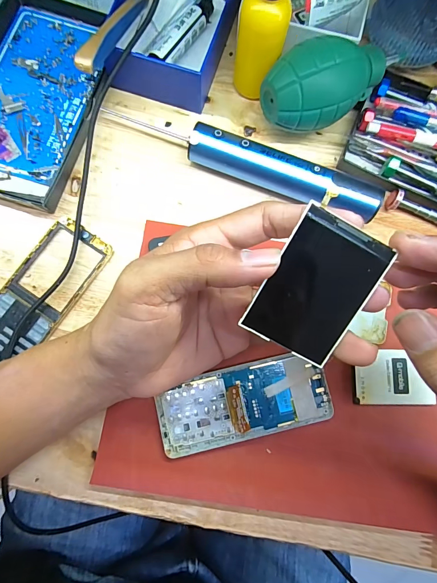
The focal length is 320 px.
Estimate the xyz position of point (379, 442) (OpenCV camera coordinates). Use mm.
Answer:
(116, 109, 230)

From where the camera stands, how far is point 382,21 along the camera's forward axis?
278 mm

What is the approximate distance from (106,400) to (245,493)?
4.89 inches

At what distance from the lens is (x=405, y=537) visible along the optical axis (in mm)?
233

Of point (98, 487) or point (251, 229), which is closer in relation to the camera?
point (251, 229)

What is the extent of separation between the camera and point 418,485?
22.9 cm

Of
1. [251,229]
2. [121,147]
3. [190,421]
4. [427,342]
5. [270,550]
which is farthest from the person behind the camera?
[270,550]

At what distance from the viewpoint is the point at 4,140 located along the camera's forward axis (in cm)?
25.5

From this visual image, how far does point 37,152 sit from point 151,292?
198 millimetres

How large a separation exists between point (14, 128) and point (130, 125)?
9.1cm

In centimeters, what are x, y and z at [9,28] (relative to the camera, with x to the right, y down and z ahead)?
(-17.7, -22.3, 27.2)

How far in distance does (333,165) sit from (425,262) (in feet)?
0.555

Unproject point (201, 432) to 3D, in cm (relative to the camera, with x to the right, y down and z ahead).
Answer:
(-1.2, 9.8, 22.3)

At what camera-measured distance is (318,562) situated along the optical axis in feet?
1.115

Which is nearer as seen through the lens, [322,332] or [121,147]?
[322,332]

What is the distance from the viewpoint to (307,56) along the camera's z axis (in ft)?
0.723

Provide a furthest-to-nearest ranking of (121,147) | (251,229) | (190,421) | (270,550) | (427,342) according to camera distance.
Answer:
(270,550), (121,147), (190,421), (251,229), (427,342)

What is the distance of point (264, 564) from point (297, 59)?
0.470 meters

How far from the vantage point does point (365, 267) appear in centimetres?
14.3

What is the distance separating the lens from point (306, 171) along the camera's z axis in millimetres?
240

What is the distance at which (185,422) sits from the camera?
0.224 metres

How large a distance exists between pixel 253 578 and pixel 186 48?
0.525 metres

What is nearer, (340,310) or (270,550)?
(340,310)
